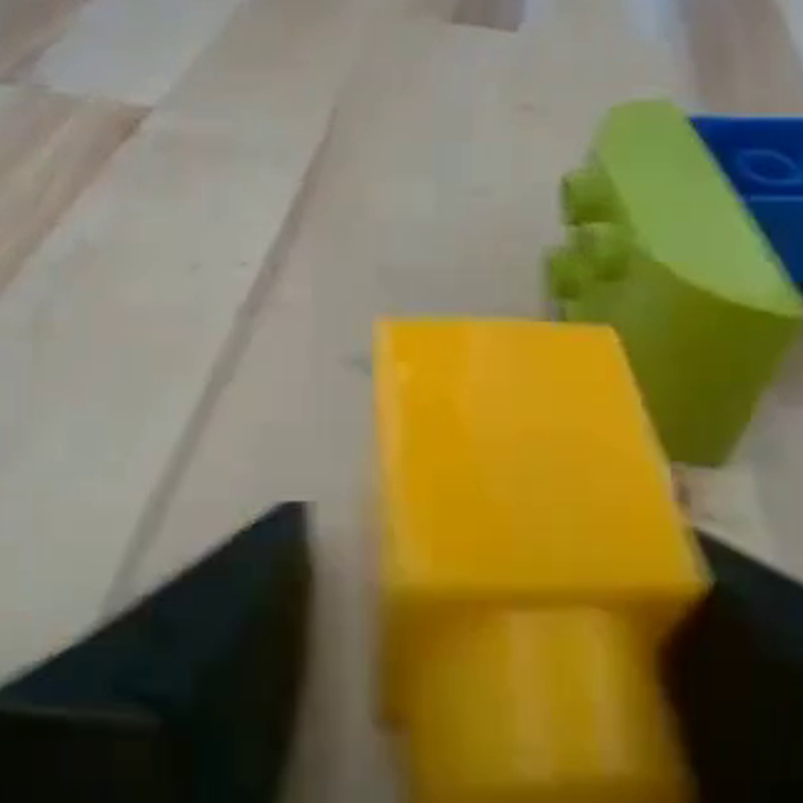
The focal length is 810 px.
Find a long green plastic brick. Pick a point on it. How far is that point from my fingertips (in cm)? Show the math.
Where the fingertips would meet: pixel (471, 540), depth ≈ 11.0 cm
Long green plastic brick: pixel (667, 270), depth ≈ 11.3 cm
Forward = object depth − fingertip depth = 11.3 − 11.0 = 0.3 cm
Right of the fingertips ≈ 2.8 cm
Down from the fingertips ≈ -3.7 cm
Total distance = √(forward² + right² + down²) = √(0.3² + 2.8² + (-3.7)²) = 4.6 cm
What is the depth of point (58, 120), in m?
0.191
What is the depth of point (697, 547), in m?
0.084
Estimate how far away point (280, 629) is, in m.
0.083
